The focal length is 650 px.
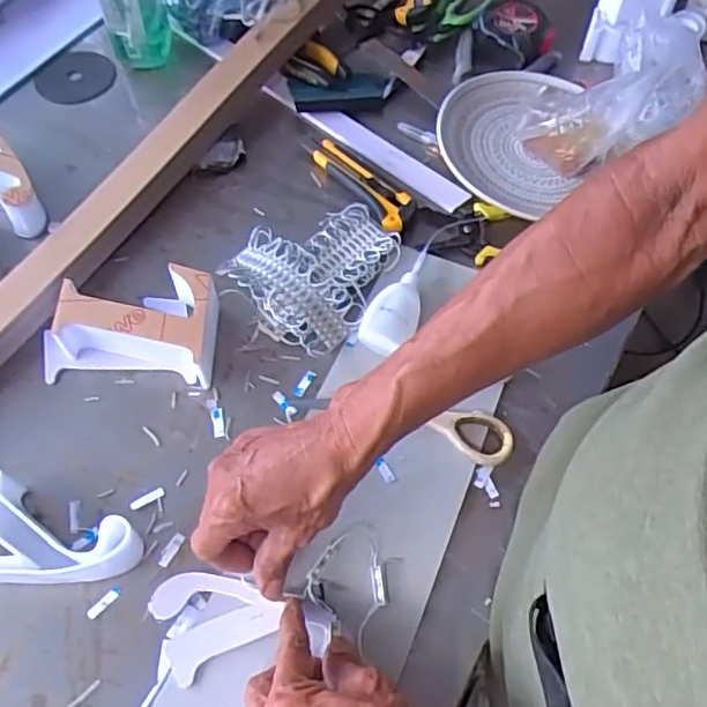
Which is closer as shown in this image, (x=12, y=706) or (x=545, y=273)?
(x=545, y=273)

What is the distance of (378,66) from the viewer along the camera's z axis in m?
0.763

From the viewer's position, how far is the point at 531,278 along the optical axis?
1.212ft

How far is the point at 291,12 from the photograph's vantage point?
0.722 meters

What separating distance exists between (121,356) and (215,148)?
0.833ft

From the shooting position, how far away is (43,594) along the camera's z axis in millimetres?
455

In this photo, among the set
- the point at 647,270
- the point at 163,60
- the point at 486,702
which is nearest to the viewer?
the point at 647,270

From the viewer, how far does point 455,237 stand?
2.034 ft

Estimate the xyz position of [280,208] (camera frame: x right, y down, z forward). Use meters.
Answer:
(-0.073, -0.145, 0.650)

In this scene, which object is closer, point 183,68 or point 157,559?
point 157,559

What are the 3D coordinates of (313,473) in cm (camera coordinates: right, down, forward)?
(-2.4, 7.2, 39.0)

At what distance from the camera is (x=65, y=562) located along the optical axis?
0.430 m

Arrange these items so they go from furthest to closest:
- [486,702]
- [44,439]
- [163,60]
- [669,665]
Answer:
[163,60] > [44,439] > [486,702] > [669,665]

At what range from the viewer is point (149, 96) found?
2.425ft

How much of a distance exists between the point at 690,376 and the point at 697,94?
1.618ft

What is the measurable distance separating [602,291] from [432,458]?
20.0cm

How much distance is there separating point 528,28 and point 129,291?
1.767 ft

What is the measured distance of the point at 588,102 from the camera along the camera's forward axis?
0.599m

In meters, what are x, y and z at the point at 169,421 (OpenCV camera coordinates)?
(-0.149, 0.055, 0.526)

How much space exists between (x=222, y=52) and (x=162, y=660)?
0.643m

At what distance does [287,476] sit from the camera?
0.390 meters

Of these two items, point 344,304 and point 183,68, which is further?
point 183,68

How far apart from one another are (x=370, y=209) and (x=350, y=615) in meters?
0.363
